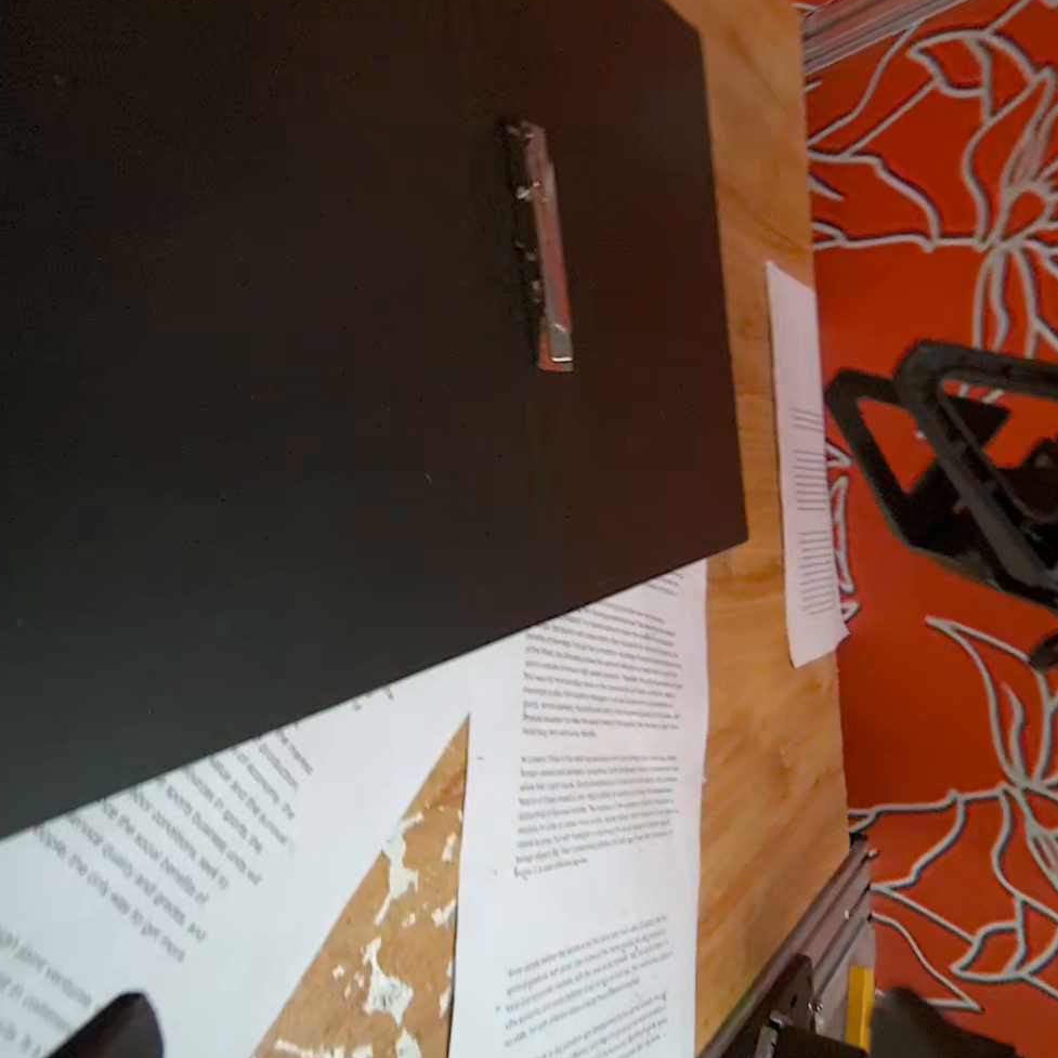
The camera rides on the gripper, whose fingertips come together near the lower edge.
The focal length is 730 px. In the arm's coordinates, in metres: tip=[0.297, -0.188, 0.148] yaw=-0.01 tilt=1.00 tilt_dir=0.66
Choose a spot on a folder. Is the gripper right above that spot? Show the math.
Folder: pixel (129, 379)
Spot straight below the gripper: (80, 867)
Error right in the image ≈ 0.005 m
Error up in the image ≈ 0.115 m
Image right, in the arm's axes = (cos(yaw), sin(yaw)) = (cos(-0.01), sin(-0.01)) = (1.000, -0.010)
Image up, in the arm's axes = (-sin(yaw), cos(yaw)) = (0.010, 1.000)
Move = error right × image right + error up × image up = 0.005 × (1.000, -0.010) + 0.115 × (0.010, 1.000) = (0.006, 0.115) m
Target = tip + move = (0.297, -0.188) + (0.006, 0.115) = (0.303, -0.073) m
Distance to move = √(0.006² + 0.115²) = 0.115 m
Lined up (within 0.02 m)? 0.115 ≥ 0.02, so no
